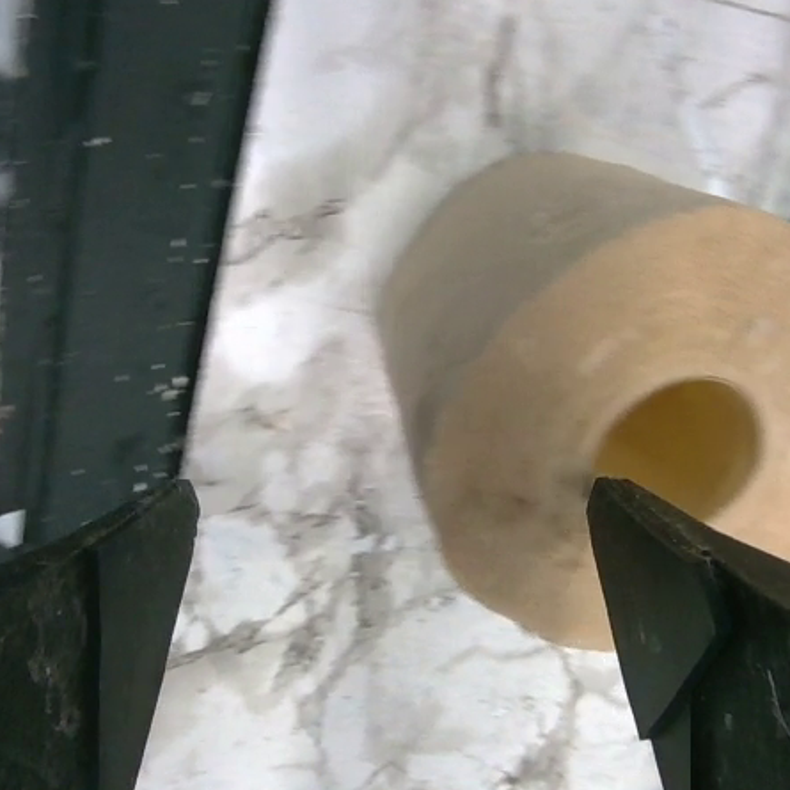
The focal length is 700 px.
Working leftmost-first in the camera view, which should be grasped before the other, the marble located at (343, 689) or the tan roll located at (592, 320)?
=> the marble
If the tan roll located at (592, 320) and the marble located at (343, 689) were both pushed rightward across the camera's view, which of the marble located at (343, 689) or the tan roll located at (592, 320) would be in the lead?
=> the tan roll
